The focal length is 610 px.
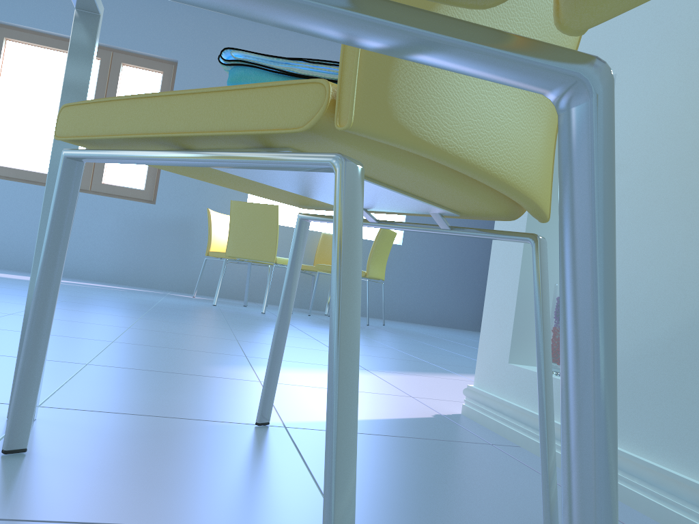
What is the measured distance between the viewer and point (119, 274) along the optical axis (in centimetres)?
508

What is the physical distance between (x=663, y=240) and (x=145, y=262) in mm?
4827

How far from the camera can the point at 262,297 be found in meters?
5.37

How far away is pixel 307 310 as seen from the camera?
5.31 meters

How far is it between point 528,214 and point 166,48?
4789mm

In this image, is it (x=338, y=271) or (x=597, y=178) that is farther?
(x=338, y=271)

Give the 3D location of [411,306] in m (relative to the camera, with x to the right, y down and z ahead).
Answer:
(0.59, 0.42, 5.70)

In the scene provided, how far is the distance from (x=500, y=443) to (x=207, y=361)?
2.52ft

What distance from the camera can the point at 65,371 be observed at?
1.12 m

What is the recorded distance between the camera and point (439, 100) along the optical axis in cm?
46

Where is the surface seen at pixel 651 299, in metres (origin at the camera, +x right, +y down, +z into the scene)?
(0.40, 0.05, 0.81)

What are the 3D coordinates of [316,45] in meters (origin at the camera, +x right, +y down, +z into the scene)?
(-0.30, -1.97, 5.51)

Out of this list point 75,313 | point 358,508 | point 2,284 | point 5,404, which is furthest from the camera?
point 2,284

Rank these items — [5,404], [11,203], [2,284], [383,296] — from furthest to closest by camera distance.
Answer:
[11,203]
[383,296]
[2,284]
[5,404]

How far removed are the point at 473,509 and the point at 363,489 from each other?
12 centimetres

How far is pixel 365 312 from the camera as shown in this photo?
5592mm

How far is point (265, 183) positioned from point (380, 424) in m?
0.54

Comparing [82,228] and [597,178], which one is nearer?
[597,178]

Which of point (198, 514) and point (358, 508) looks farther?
point (358, 508)

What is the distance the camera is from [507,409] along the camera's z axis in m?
1.09

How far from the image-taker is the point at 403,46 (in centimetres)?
20

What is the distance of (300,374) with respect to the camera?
1.49 m

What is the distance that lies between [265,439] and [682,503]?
1.73 ft
